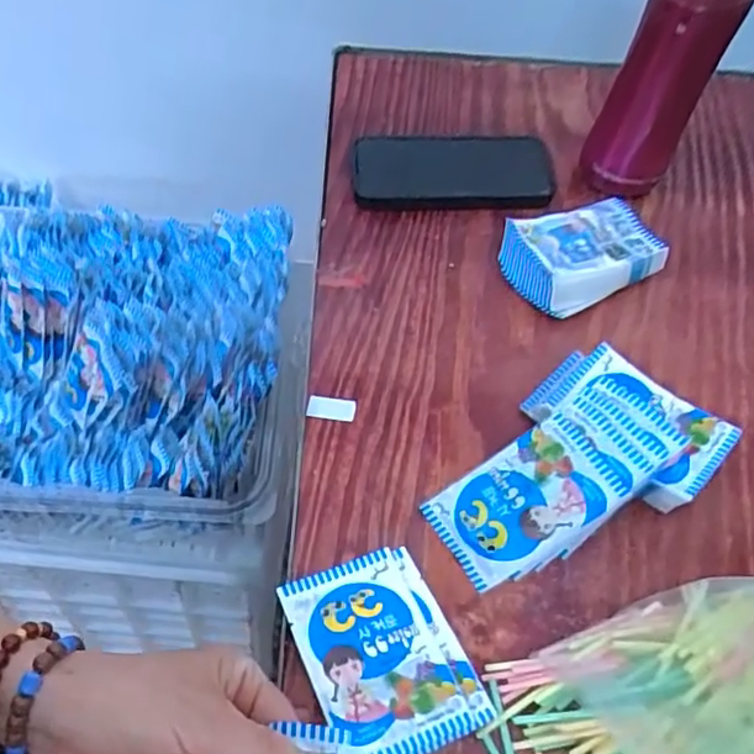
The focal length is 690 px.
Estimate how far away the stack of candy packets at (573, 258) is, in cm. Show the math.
Edge pixels: (502, 276), (666, 244)
True span ≈ 12.9 cm
Span in the image = √((666 - 502)² + (276 - 244)²) = 167 px
Distance = focal length · true span / span in the image = 690 · 12.9 / 167 = 53.3 cm
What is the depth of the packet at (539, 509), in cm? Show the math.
Edge pixels: (467, 579), (627, 467)
True span ≈ 11.8 cm
Span in the image = √((627 - 467)² + (579 - 467)²) = 195 px
Distance = focal length · true span / span in the image = 690 · 11.8 / 195 = 41.8 cm
